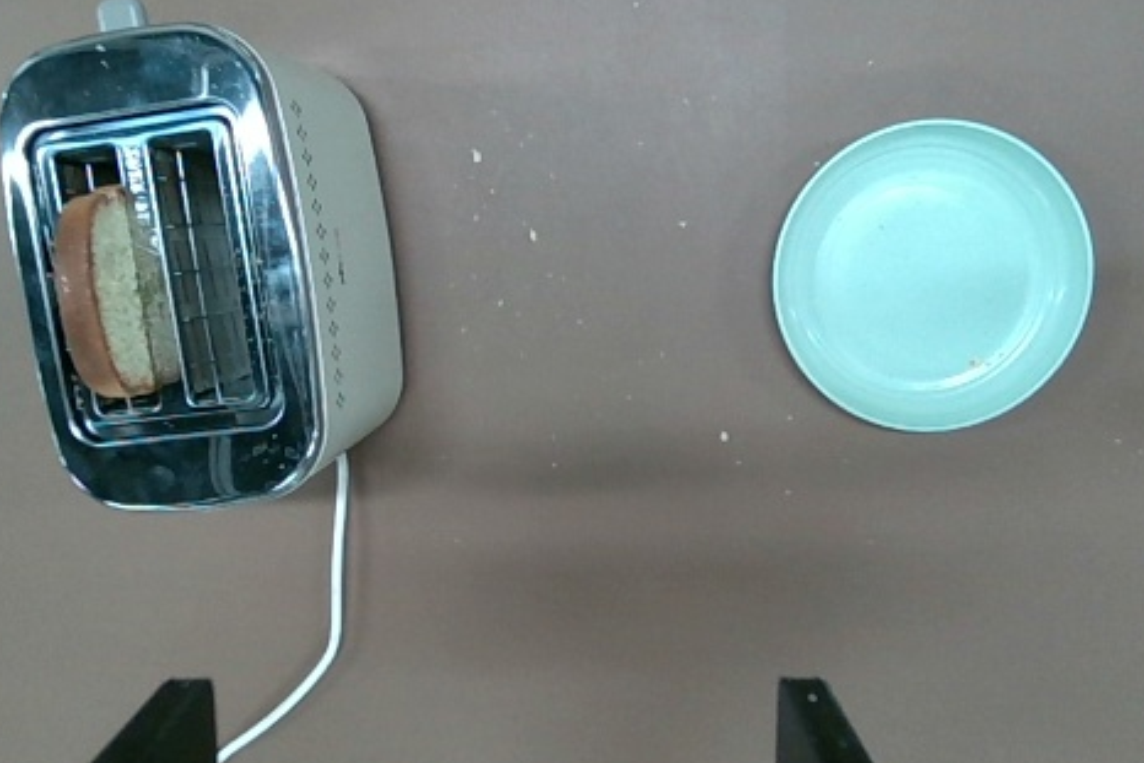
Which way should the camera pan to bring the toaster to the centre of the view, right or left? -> left
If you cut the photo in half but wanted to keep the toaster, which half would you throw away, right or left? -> right
